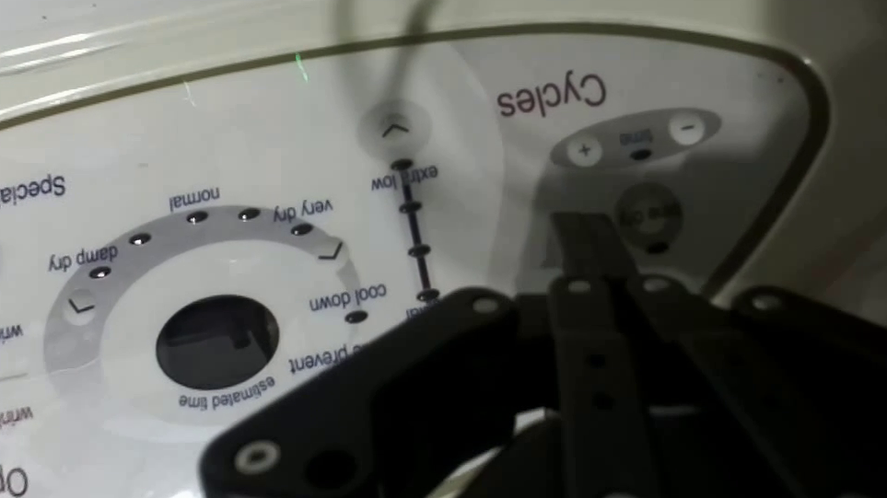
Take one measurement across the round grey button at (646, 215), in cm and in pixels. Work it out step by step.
True size ~ 1.9 cm
Edges: (619, 202), (678, 231)
Apparent size = sqrt((678 - 619)**2 + (231 - 202)**2) = 66 px
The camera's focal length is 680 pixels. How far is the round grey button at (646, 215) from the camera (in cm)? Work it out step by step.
Distance from the camera = focal length * true size / apparent size = 680 * 1.9 / 66 = 19.6 cm
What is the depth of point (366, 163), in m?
0.194
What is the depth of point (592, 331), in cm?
10.8
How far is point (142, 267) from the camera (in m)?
0.191
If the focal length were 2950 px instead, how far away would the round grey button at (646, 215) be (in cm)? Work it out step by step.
Distance from the camera = focal length * true size / apparent size = 2950 * 1.9 / 66 = 84.9 cm
